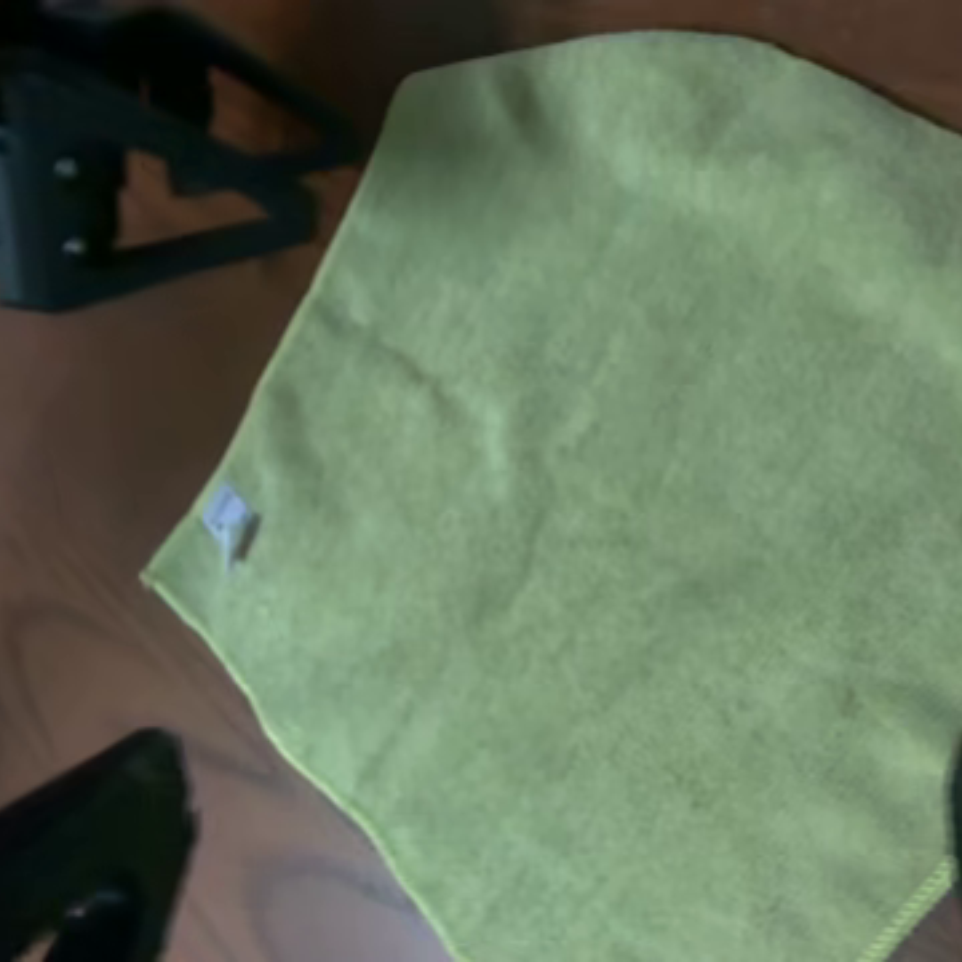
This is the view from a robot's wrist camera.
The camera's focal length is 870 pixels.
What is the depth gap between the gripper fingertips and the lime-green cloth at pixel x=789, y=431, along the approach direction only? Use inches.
Approx. 6.6 in.
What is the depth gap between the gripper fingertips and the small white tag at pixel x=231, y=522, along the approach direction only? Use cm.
25.4 cm along the approach axis.
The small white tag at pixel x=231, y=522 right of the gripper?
No.
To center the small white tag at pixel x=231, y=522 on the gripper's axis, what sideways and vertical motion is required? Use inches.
To line the gripper up with the small white tag at pixel x=231, y=522 in its own frame, it should move 5.5 in to the left and 3.9 in down.
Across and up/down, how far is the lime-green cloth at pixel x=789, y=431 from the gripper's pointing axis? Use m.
Move 0.067 m to the right and 0.023 m down.
